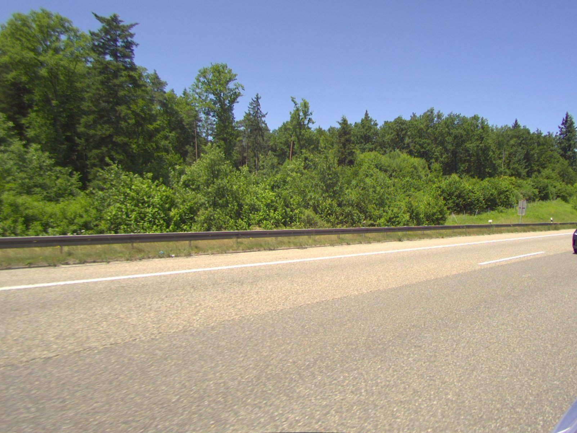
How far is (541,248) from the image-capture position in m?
14.9

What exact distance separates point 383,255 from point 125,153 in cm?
4307

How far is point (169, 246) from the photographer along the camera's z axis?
12.9 metres

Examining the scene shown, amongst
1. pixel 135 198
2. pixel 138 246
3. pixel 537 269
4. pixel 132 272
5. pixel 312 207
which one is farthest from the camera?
pixel 312 207

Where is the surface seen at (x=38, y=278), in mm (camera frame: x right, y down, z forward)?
(-5299, 1273, 7904)

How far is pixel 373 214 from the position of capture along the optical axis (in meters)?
25.8

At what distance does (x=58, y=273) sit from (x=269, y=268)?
4892 mm

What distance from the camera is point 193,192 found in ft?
61.3

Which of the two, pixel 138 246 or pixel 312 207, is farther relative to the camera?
pixel 312 207

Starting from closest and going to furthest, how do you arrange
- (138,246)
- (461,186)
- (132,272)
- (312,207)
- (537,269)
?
1. (132,272)
2. (537,269)
3. (138,246)
4. (312,207)
5. (461,186)

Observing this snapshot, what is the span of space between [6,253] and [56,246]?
47.5 inches

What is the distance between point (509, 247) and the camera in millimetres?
14727

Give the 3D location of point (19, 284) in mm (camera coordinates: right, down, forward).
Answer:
(-5260, 1283, 7322)

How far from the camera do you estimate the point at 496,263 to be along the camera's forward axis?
10.5 m

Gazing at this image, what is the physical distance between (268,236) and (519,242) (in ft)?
43.1

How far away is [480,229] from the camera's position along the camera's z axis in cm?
2706

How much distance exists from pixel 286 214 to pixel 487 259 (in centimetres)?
1166

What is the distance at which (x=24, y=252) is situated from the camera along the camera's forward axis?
10540 mm

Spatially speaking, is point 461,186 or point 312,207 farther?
point 461,186

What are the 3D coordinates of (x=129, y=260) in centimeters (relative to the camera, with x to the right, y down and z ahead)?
(-467, 124, 1085)

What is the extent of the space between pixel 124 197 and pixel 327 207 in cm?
1156

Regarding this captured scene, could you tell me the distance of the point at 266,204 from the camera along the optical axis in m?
20.4

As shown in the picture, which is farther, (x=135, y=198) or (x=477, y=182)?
(x=477, y=182)
